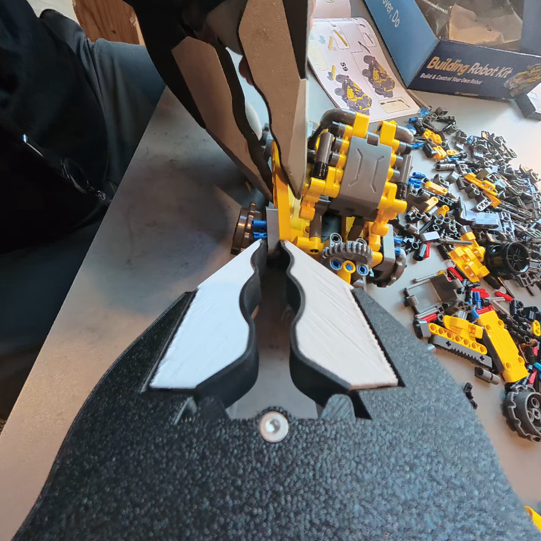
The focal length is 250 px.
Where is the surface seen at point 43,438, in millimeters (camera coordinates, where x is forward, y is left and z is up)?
(133, 117, -87)

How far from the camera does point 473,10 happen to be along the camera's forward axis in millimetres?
311

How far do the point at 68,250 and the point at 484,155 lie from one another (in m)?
0.487

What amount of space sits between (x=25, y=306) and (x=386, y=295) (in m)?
0.297

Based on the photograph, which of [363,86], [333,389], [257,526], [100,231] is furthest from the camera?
[363,86]

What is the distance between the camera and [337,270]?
0.441 feet

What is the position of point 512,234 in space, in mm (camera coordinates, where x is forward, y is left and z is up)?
(259, -259, 39)

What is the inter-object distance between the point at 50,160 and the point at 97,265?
0.353 ft

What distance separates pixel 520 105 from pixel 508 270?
361 millimetres

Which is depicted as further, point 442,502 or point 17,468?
point 17,468

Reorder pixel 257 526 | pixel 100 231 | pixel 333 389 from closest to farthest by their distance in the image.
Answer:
pixel 257 526 < pixel 333 389 < pixel 100 231

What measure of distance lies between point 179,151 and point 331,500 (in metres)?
0.240

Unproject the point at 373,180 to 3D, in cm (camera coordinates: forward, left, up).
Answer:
(13.3, -5.7, 4.9)

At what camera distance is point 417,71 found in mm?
312

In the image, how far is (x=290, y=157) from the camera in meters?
0.146

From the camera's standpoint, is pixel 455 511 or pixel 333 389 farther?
pixel 333 389

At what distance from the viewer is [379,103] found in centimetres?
30.6

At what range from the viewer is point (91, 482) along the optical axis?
4.5 centimetres

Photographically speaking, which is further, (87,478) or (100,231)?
(100,231)

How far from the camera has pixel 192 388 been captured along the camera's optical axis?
6.4 cm

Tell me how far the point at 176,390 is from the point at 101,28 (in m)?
1.211

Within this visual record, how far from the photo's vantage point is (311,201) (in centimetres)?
14.4

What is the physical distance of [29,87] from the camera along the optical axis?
0.188m
